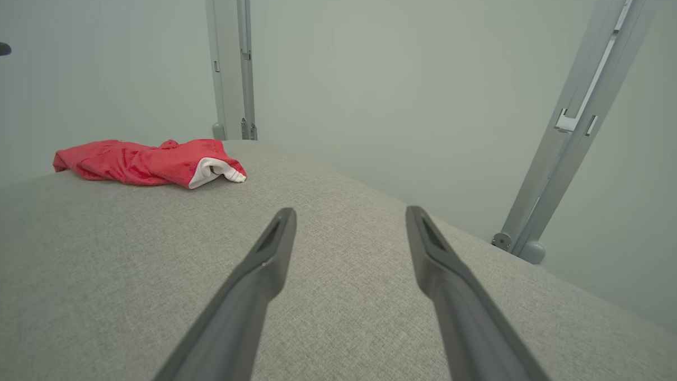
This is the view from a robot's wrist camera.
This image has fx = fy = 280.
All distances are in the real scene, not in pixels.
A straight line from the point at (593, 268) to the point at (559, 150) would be 23 cm long.
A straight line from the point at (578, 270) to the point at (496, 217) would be 17 cm long.
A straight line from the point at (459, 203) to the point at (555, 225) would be 18 cm long.
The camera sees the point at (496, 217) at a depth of 56 cm.
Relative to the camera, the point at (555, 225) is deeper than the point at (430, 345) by 29 cm.
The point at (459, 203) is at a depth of 60 cm.
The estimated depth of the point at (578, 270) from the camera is 49 cm.
